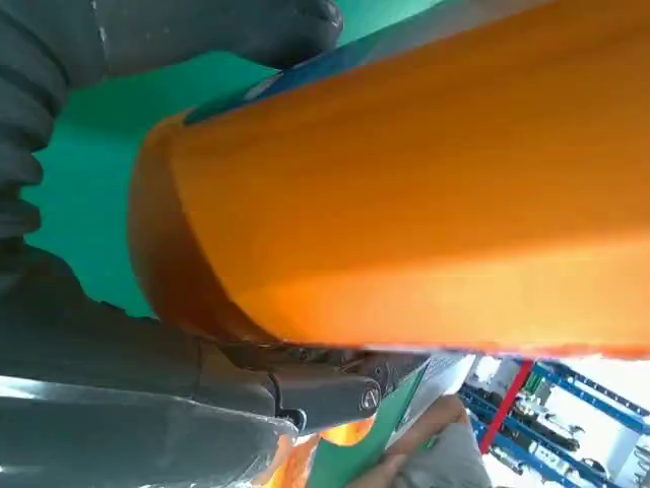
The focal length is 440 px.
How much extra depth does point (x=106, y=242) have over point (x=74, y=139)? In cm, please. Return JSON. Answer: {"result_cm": 3.1}
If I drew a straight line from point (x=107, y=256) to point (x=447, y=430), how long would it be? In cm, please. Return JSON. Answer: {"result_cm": 106.4}
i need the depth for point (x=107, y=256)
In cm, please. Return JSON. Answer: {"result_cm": 22.8}
